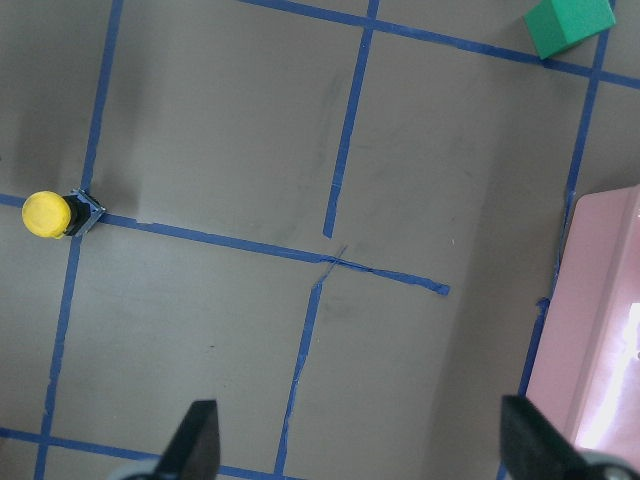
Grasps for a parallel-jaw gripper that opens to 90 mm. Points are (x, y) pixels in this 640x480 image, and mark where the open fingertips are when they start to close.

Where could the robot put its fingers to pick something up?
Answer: [[60, 181], [63, 246]]

